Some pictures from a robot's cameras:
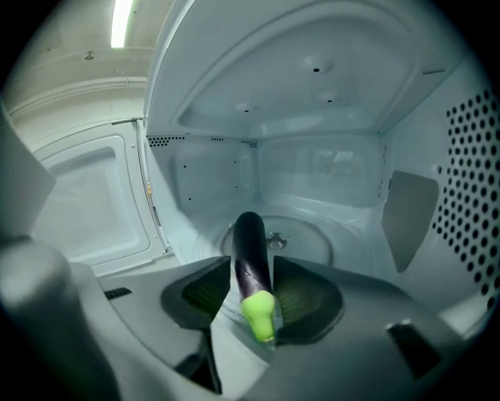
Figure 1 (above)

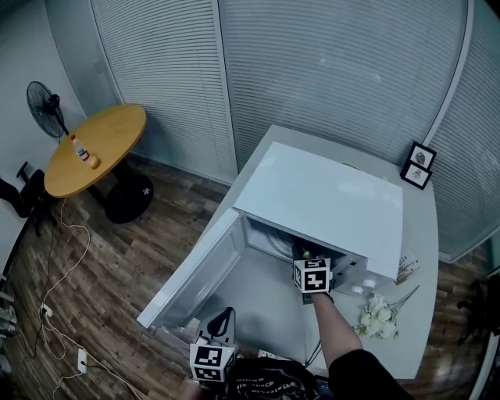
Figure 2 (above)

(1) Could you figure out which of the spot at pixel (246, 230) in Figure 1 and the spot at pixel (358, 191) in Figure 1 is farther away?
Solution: Farther: the spot at pixel (358, 191) in Figure 1
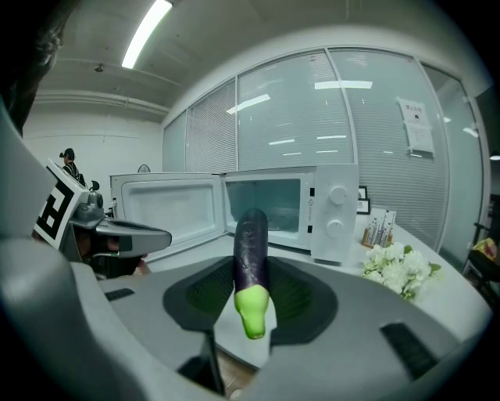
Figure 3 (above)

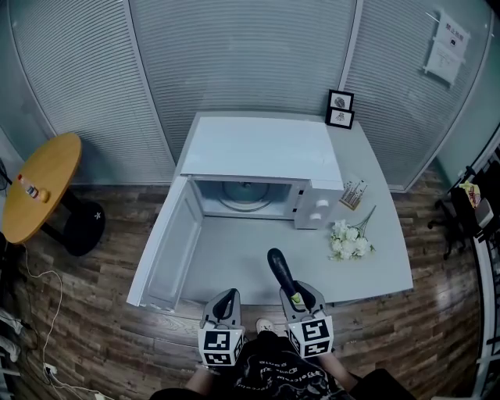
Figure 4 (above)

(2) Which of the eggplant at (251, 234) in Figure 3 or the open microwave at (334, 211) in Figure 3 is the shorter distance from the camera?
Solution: The nearer one is the eggplant.
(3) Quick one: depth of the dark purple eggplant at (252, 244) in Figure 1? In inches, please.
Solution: Roughly 4.3 inches.
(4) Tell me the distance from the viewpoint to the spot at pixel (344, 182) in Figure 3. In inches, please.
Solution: The camera is 8.5 inches from the spot at pixel (344, 182) in Figure 3.
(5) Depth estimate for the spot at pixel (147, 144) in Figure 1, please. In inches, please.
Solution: About 5.2 inches.
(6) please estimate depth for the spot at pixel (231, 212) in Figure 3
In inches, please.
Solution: Its depth is about 19.5 inches.
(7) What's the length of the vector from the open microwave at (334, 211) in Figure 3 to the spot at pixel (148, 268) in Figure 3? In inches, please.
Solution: Somewhere around 19.7 inches.
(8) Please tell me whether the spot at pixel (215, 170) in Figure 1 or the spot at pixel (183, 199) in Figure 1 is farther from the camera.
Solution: That would be the spot at pixel (215, 170) in Figure 1.
